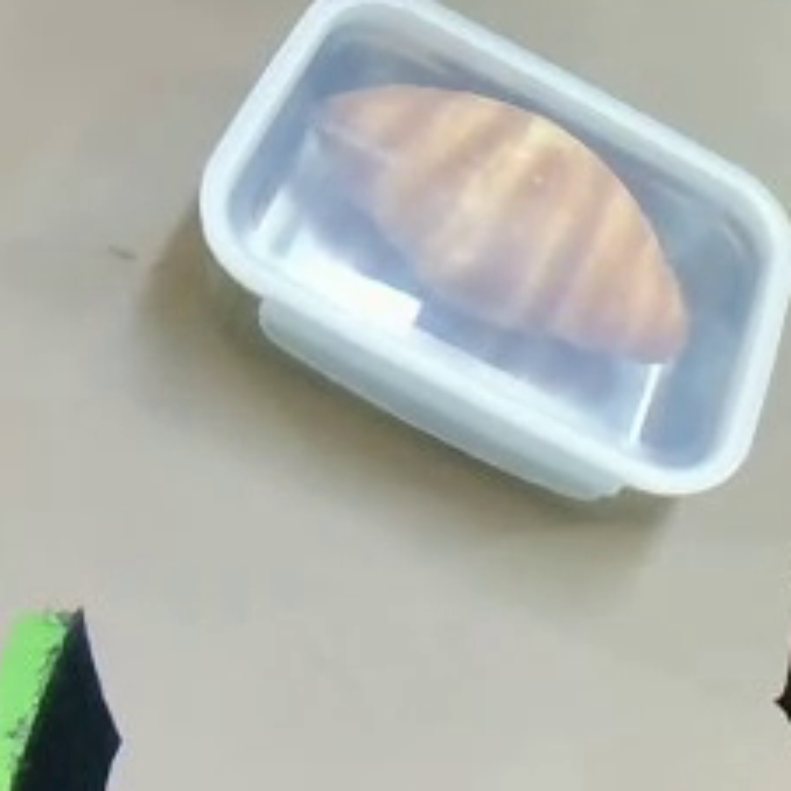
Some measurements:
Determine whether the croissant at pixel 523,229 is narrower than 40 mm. no
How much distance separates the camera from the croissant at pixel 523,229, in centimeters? Maybe 42 cm.
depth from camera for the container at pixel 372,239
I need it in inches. It's about 17 in away.
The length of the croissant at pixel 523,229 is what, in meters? My estimate is 0.14 m.
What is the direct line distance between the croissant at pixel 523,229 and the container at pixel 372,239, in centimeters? ~5 cm
